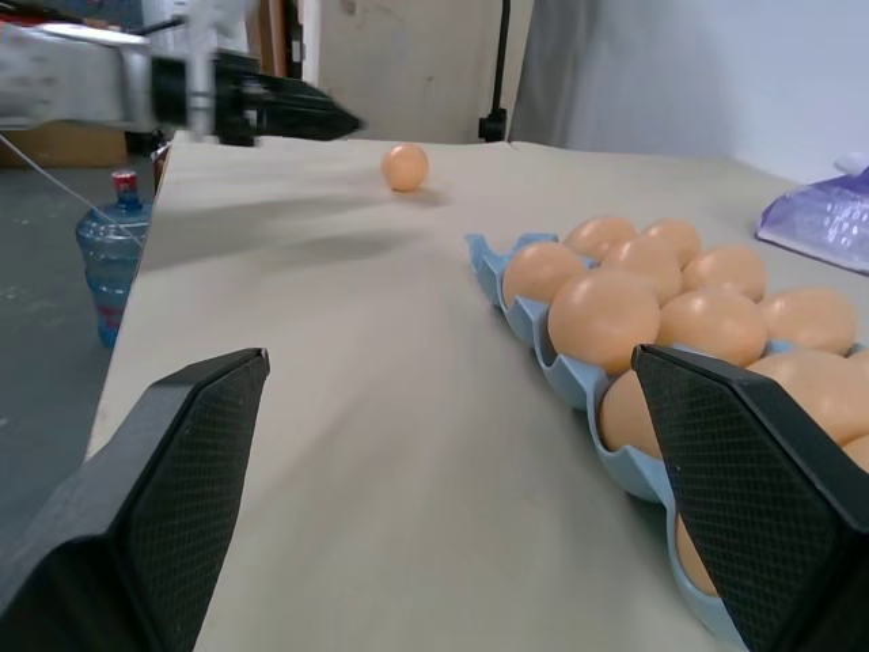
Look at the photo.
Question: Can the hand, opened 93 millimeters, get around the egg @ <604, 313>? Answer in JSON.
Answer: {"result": true}

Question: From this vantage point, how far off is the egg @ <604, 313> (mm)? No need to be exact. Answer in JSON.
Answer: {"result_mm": 201}

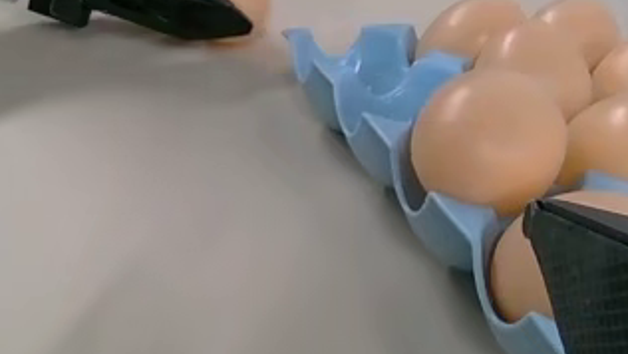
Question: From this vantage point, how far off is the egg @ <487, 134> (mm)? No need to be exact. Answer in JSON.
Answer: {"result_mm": 211}

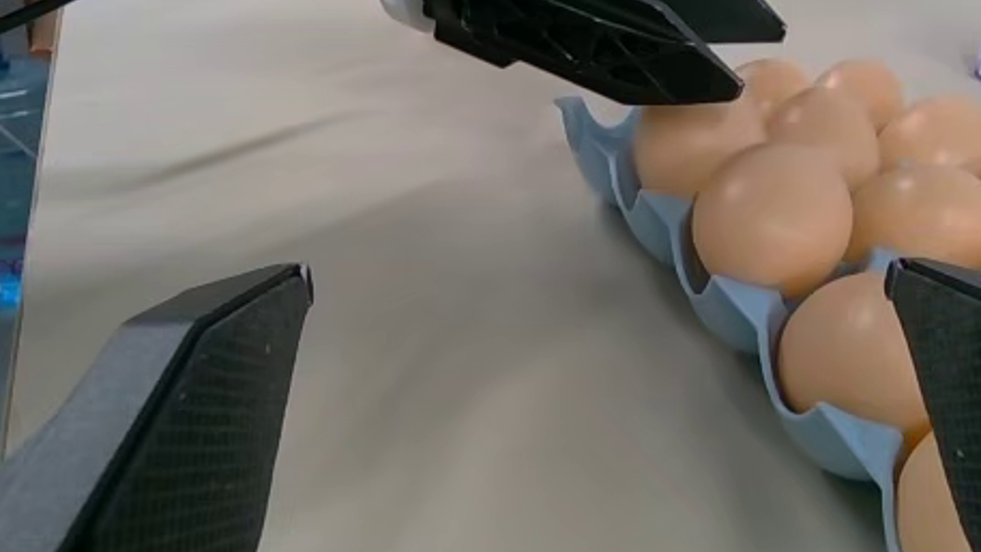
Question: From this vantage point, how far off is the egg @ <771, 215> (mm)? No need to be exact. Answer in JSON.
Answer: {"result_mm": 217}

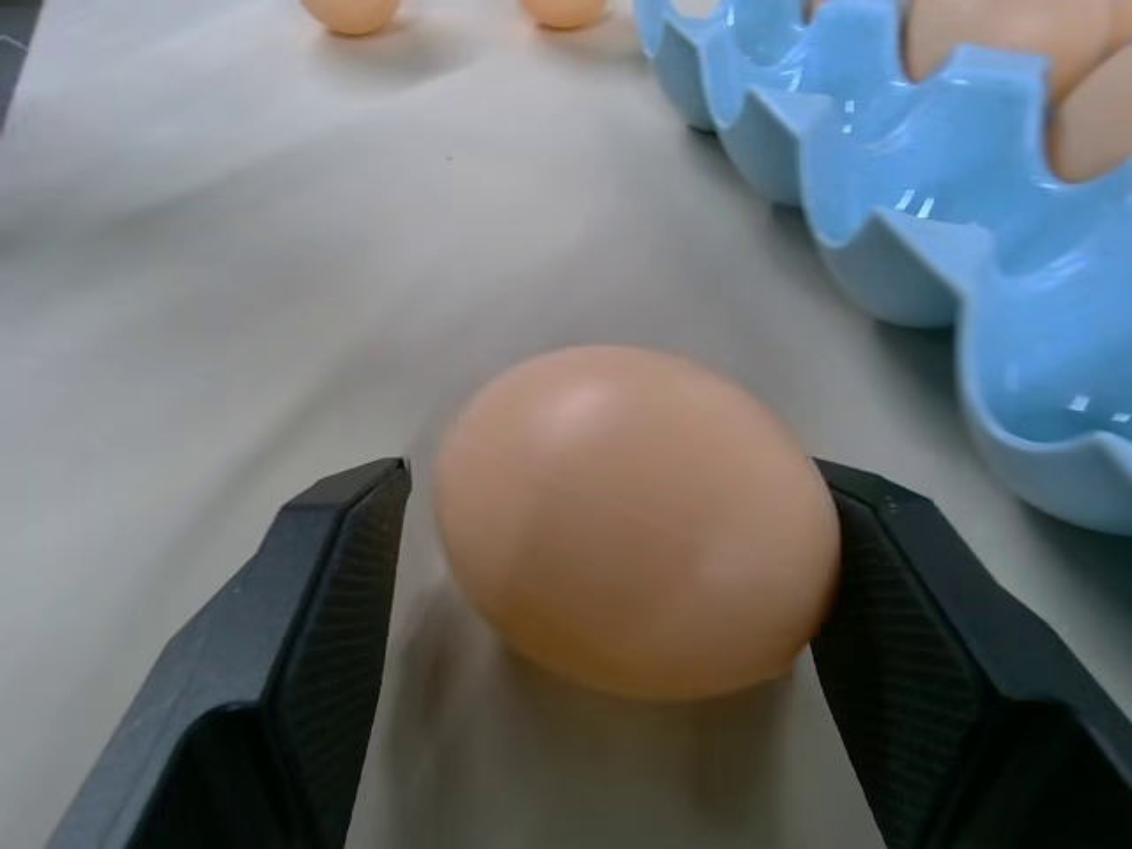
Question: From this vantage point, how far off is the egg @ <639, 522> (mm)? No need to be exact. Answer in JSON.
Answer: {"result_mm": 71}

